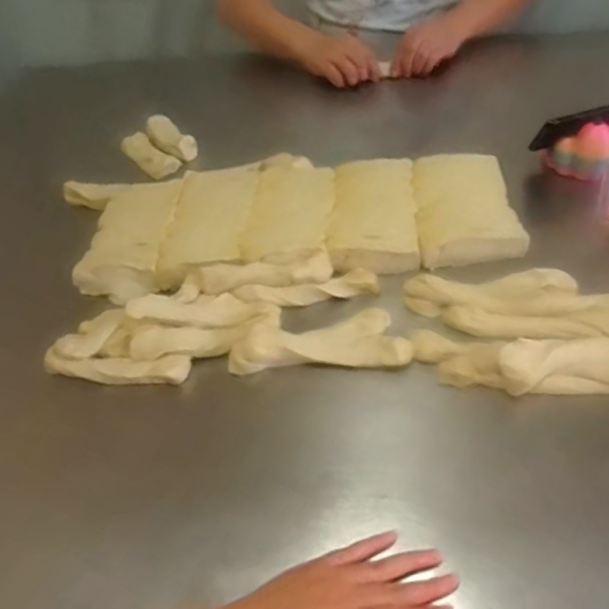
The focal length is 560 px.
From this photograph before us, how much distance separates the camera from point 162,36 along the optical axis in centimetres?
151.9

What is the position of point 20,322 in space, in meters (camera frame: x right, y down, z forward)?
(-0.469, 0.036, 0.983)

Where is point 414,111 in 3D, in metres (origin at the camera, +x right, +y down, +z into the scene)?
(0.204, -0.345, 1.051)

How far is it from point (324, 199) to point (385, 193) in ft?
0.257

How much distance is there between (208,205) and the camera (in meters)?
0.752

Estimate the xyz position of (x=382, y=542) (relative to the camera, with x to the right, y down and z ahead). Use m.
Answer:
(0.063, 0.192, 0.434)

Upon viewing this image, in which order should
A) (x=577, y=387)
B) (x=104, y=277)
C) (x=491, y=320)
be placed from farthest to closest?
(x=104, y=277) > (x=491, y=320) > (x=577, y=387)

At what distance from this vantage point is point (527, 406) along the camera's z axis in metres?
0.518

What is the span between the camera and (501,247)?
0.647 meters

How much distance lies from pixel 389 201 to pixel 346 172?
91 mm

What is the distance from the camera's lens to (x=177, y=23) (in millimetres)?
1521

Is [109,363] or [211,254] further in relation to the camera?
[211,254]

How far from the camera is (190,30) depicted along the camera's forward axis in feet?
5.019

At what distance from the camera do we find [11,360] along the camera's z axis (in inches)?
39.90

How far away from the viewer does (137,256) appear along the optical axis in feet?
2.274

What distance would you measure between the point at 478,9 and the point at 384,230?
0.555 meters

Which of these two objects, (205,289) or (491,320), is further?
(205,289)

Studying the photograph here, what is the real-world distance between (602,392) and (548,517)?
0.129 metres

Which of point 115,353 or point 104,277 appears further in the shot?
point 104,277

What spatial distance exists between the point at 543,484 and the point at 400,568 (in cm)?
15.7

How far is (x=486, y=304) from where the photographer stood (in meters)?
0.572

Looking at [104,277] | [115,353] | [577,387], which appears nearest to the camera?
[577,387]

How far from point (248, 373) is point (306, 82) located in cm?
66.5
